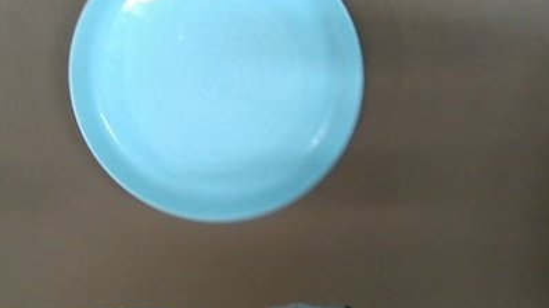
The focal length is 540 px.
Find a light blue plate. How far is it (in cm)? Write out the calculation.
Position in the image: (216, 64)
Opposite edges: (70, 75), (362, 75)
Size in the image = 362 − 70 = 292 px
Actual size ≈ 18.6 cm
Depth = focal length × actual size / size in the image = 540 × 18.6 / 292 = 34.4 cm
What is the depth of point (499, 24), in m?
0.37
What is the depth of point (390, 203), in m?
0.40
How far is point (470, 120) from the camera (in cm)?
38.6
